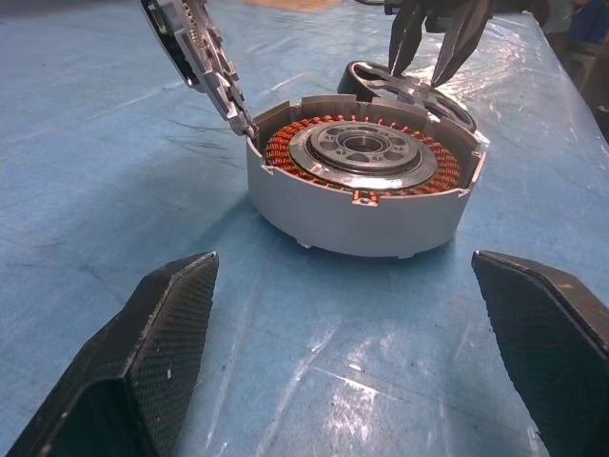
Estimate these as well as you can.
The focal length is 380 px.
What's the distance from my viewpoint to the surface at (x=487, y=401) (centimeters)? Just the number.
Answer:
10.2
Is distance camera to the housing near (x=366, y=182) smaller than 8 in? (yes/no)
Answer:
Yes.
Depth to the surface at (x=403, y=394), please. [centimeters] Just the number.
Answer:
10.2
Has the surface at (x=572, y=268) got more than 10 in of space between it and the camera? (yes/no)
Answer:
No.
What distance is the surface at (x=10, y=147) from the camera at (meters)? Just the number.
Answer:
0.192
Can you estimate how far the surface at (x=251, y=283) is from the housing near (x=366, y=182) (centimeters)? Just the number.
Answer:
5.3
